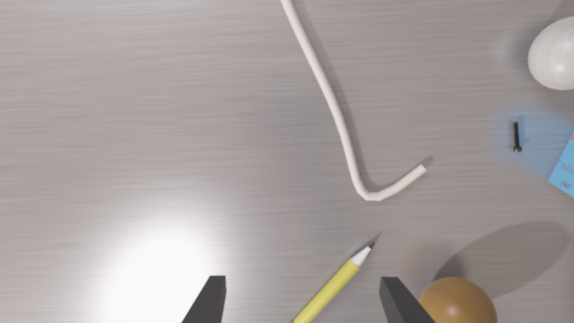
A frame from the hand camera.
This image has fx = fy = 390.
1. How should the jaws travel relative to themselves to get to the bolt located at column 516, row 140? Round it. Answer in a sentence.
In gripper coordinates, the offset from the fingertips to the bolt located at column 516, row 140 is 6 inches to the right, 1 inch up and 5 inches forward.
2. What is the vertical displacement of the ball located at column 566, row 54 from the gripper axis in the end effector's frame? Round it. Answer in a sentence.
The gripper's vertical error to the ball located at column 566, row 54, expressed in its own frame, is 3 inches up.
3. How deep is the marker located at column 328, row 292 relative to the fingertips, in the gripper's pointing direction? Round it. Answer in a sentence.
The forward distance from the fingertips along the gripper's axis to the marker located at column 328, row 292 is 5 inches.
4. TCP to the ball located at column 461, row 312, side/vertical/depth components? Round it. Answer in a sentence.
Getting the fingertips onto the ball located at column 461, row 312 requires moving 5 inches to the right, 4 inches down and 4 inches forward.
5. Along the approach direction, how far is the ball located at column 566, row 54 past the fingertips? Round it. Answer in a sentence.
The remaining forward travel before the fingers are even with the ball located at column 566, row 54 is 4 inches.
6. Compute the lateral displacement of the ball located at column 566, row 54 from the center of the fingertips. Round it. Answer in a sentence.
The lateral offset of the ball located at column 566, row 54 from the gripper fingertips is 6 inches to the right.
